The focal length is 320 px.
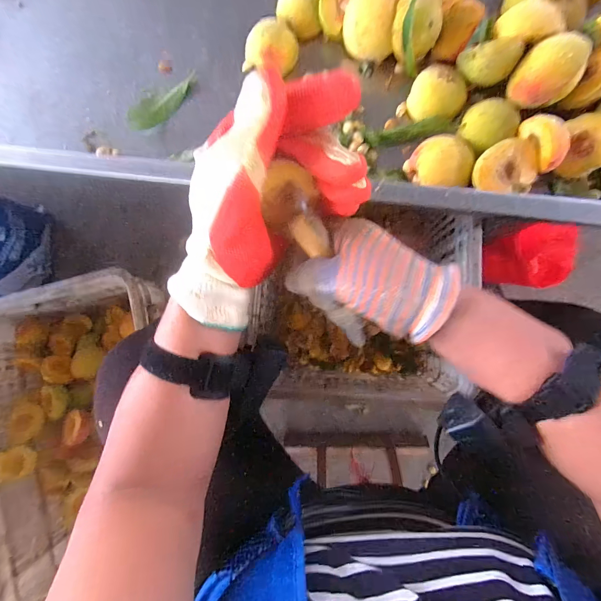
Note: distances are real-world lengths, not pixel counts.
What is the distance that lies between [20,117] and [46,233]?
525 mm

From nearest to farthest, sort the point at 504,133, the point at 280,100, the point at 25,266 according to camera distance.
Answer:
the point at 280,100 → the point at 504,133 → the point at 25,266

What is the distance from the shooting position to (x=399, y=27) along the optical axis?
1.066 ft

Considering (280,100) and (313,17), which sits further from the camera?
(313,17)

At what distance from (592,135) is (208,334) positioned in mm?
411

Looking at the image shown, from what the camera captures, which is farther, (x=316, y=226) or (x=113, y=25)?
(x=113, y=25)

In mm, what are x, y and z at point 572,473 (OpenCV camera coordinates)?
(199, 126, 232)

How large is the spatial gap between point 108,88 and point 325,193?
35.3cm

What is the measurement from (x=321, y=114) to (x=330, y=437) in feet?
2.21

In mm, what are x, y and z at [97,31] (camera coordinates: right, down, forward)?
(-253, -336, 397)

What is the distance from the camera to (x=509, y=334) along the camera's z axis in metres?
0.22

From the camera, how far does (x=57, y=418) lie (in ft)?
2.06

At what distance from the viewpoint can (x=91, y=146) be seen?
397 millimetres

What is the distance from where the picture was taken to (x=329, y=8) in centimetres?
35.3

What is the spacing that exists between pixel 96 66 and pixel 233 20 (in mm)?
179

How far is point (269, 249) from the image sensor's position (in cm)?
24.2

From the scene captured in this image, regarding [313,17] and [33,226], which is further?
[33,226]

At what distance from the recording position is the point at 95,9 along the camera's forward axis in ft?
1.32

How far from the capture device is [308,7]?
0.36 meters

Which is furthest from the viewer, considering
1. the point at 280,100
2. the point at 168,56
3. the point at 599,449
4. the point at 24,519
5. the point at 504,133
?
the point at 24,519

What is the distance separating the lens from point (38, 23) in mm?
415

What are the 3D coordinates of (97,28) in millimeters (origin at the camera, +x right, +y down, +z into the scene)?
(-253, -339, 397)

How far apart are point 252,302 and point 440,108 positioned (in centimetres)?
34.8
